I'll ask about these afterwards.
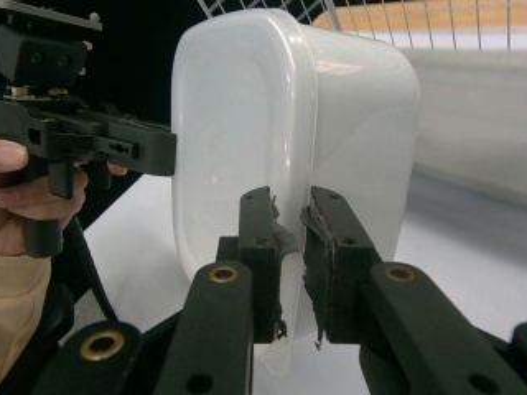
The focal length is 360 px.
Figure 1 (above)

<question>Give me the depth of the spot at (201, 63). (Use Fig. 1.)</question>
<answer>0.175 m.</answer>
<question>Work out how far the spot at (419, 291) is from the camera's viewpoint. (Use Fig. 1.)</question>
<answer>0.065 m.</answer>
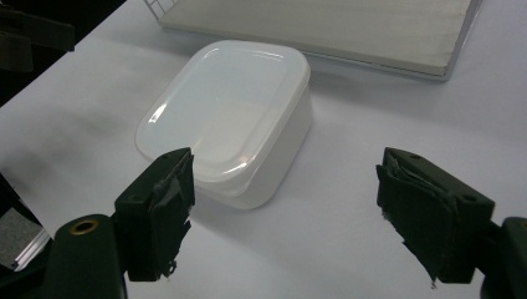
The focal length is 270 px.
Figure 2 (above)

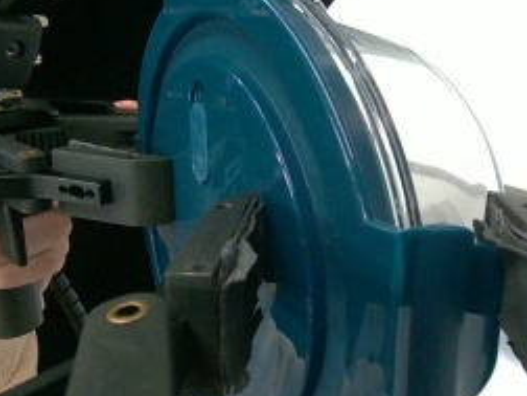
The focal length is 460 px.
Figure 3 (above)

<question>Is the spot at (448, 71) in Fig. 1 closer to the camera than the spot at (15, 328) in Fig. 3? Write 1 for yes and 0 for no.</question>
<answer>0</answer>
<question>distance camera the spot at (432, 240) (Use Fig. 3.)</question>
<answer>0.068 m.</answer>
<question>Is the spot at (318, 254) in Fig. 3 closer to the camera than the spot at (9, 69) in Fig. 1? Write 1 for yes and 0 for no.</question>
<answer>1</answer>
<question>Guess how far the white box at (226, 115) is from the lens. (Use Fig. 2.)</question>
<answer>0.191 m.</answer>
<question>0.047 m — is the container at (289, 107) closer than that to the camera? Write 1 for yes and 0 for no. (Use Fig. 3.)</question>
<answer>0</answer>
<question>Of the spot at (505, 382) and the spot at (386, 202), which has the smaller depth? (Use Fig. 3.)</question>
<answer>The spot at (386, 202).</answer>
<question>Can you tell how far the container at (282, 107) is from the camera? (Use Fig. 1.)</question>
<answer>0.105 m.</answer>
